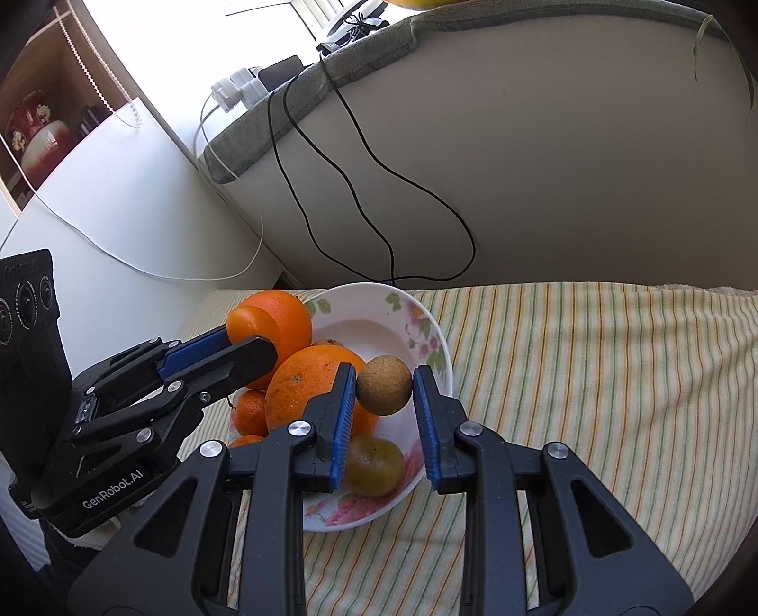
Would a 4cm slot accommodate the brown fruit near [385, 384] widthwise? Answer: Yes.
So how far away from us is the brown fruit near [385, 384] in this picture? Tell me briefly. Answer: 11.2cm or so.
